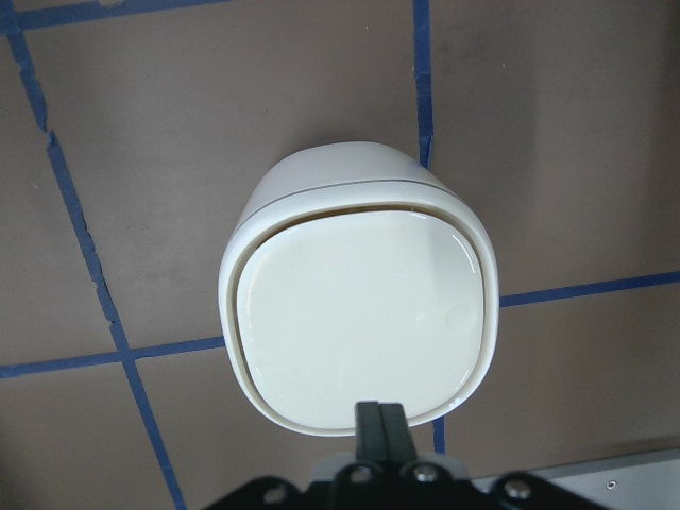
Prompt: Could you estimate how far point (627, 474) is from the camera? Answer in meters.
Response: about 0.458 m

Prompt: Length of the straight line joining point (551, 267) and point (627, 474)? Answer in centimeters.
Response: about 24.2 cm

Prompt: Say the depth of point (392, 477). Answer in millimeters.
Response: about 114 mm

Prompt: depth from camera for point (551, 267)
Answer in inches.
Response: about 14.6 in

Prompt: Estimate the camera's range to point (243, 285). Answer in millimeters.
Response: about 211 mm

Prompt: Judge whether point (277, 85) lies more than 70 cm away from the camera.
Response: no

